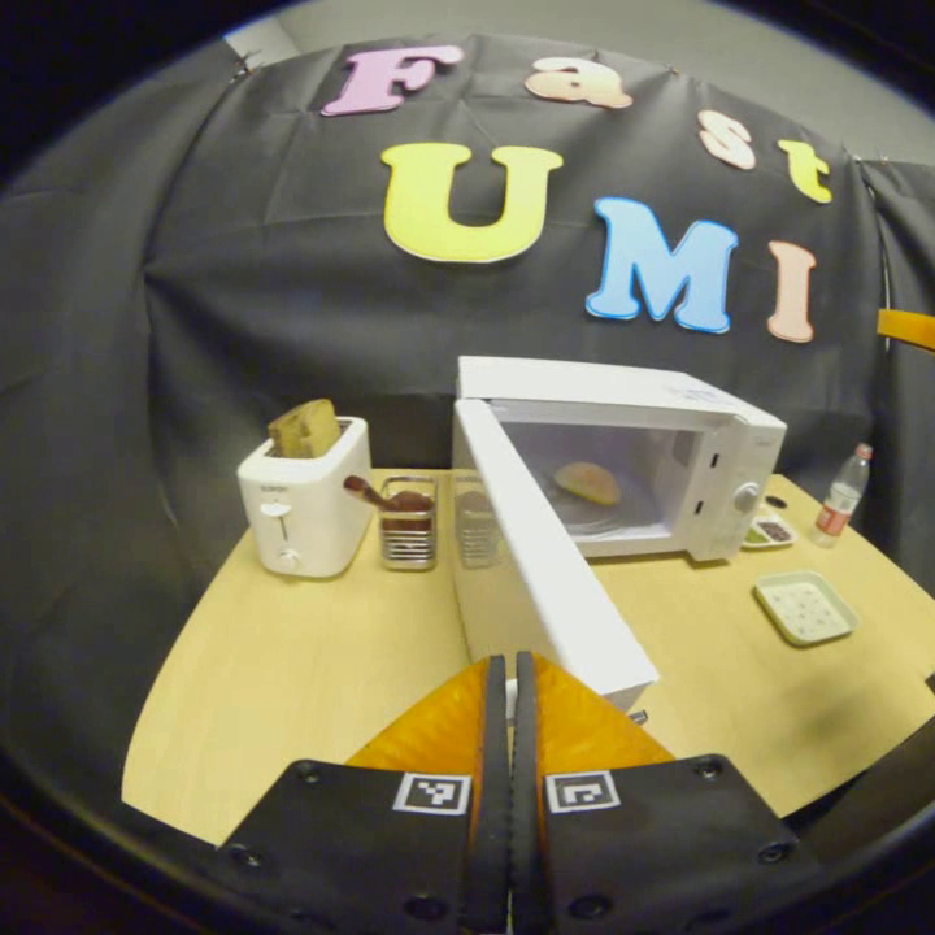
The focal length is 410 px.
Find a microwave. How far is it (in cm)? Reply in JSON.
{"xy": [546, 413], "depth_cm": 46.0}
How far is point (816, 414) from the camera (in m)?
0.916
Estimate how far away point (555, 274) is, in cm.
71.1
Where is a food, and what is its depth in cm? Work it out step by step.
Location: (587, 482)
Endpoints: (558, 469), (620, 493)
Size in pixels = √((620 − 558)² + (493 − 469)²) = 66 px
Actual size ≈ 11.3 cm
Distance from the camera = focal length × actual size / size in pixels = 410 × 11.3 / 66 = 70.2 cm
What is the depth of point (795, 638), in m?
0.428
